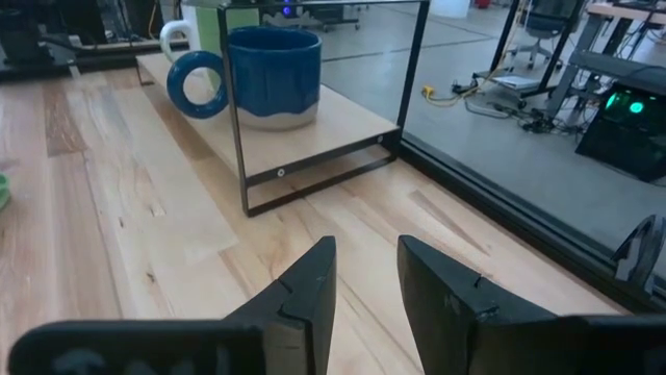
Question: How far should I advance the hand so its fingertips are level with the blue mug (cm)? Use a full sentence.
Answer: Looking down the gripper's axis, the fingertips are behind the blue mug by 25.3 cm.

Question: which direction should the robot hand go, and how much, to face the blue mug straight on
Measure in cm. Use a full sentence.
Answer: To aim the arm at the blue mug, jog it 6.9 cm left and 6.3 cm up.

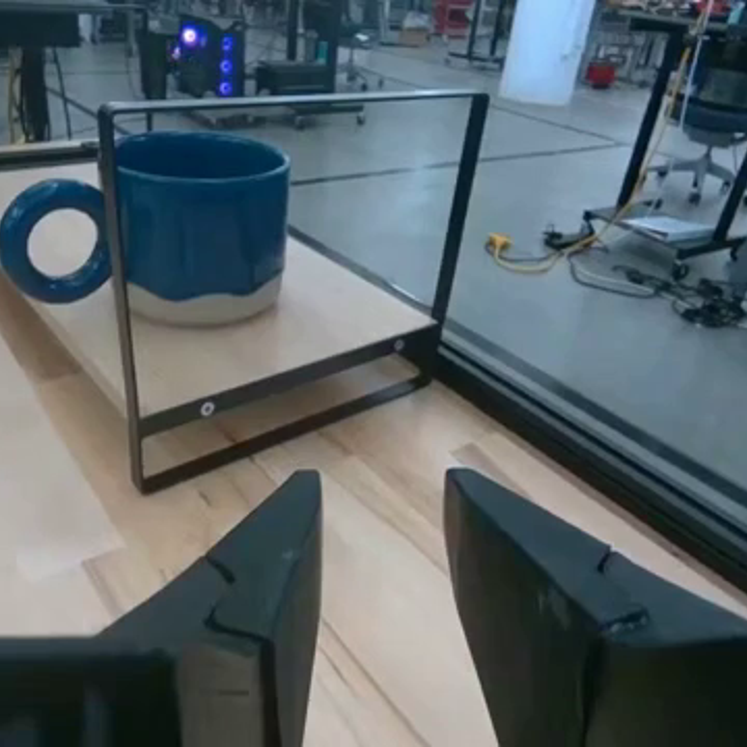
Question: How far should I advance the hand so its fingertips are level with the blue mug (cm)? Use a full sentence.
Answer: Looking down the gripper's axis, the fingertips are behind the blue mug by 27.5 cm.

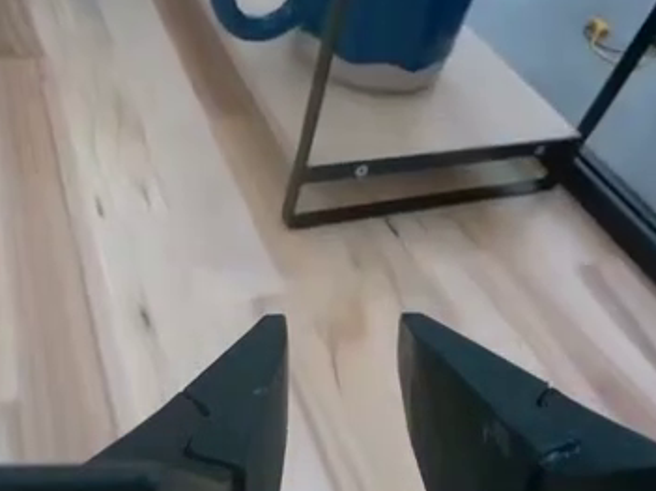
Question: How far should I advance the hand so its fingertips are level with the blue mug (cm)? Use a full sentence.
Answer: Looking down the gripper's axis, the fingertips are behind the blue mug by 27.4 cm.

